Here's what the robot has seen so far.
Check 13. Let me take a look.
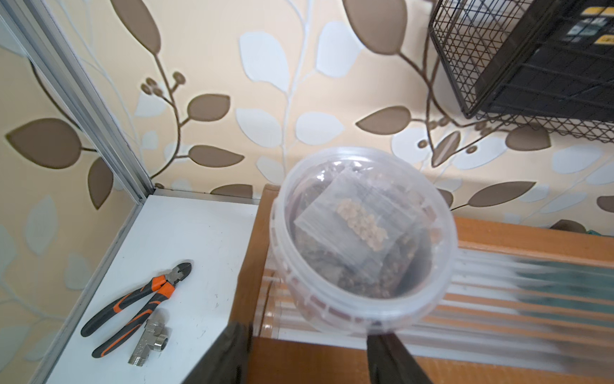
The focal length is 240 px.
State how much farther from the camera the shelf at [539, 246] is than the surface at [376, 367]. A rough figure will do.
roughly 8 cm

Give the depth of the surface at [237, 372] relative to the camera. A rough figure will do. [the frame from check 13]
roughly 9 cm

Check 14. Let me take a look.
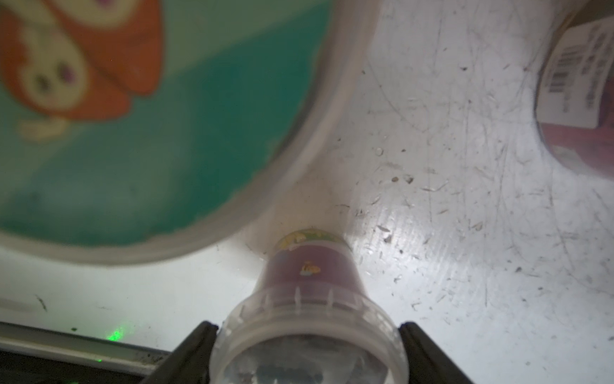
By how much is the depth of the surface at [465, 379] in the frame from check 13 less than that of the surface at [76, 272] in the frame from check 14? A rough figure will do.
4 cm

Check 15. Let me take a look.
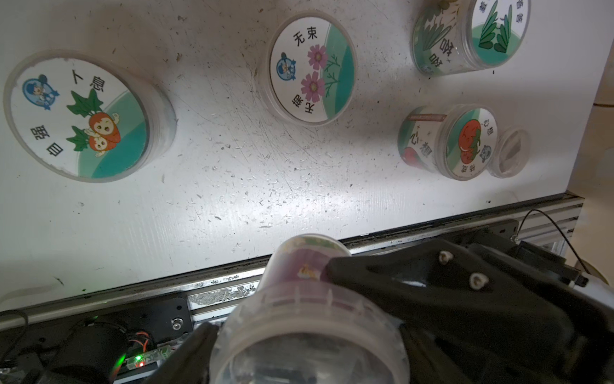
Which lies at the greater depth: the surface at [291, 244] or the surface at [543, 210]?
the surface at [543, 210]

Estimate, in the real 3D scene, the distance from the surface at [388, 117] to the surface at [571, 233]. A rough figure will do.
roughly 59 cm

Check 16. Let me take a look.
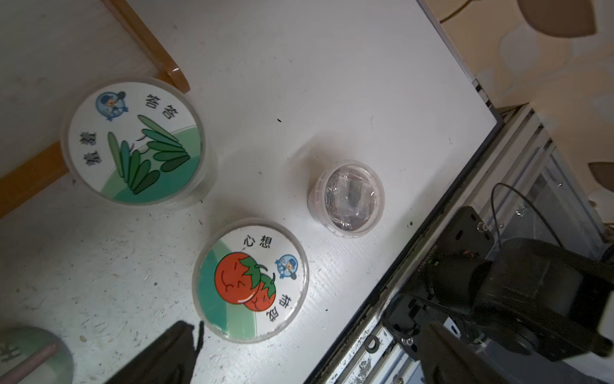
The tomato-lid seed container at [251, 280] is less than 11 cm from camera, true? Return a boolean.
false

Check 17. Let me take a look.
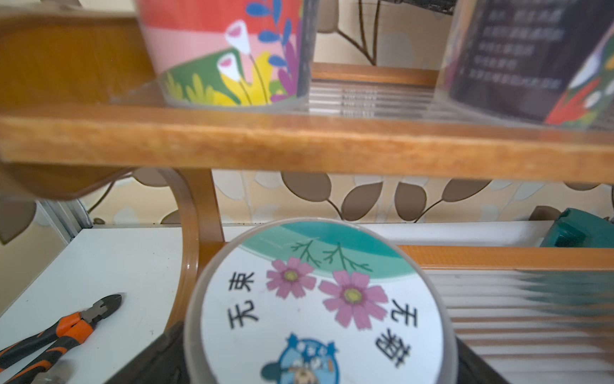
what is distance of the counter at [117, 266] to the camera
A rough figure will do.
roughly 37 cm

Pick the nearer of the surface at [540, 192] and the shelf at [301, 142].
the shelf at [301, 142]

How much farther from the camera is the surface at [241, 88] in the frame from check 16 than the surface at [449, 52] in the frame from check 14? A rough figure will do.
16 cm

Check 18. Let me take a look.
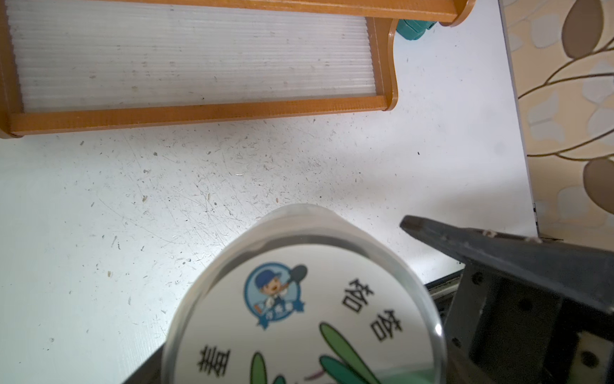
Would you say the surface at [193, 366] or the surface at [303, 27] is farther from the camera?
the surface at [303, 27]

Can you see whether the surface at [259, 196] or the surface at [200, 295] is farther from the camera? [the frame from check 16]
the surface at [259, 196]

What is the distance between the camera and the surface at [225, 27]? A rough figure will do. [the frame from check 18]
roughly 34 cm

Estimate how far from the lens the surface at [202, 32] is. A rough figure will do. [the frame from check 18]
roughly 34 cm

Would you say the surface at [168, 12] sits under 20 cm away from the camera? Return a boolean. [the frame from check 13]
false

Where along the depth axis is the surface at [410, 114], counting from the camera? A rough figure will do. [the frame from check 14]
roughly 11 cm

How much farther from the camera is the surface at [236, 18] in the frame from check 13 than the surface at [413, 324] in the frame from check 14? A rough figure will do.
21 cm

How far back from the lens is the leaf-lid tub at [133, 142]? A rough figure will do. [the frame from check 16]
roughly 16 cm

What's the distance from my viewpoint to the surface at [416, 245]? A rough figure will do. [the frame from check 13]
roughly 9 cm

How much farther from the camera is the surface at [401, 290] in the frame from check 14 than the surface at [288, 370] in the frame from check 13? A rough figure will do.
4 cm

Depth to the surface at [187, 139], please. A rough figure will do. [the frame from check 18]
roughly 32 cm

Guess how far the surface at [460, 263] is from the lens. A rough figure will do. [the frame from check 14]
roughly 13 cm

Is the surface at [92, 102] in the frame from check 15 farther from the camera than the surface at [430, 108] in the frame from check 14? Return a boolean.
true

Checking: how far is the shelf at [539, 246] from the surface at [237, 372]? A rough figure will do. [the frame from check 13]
roughly 20 cm

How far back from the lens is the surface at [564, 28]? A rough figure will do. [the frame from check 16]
roughly 32 cm

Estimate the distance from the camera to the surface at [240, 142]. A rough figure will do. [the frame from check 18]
roughly 34 cm

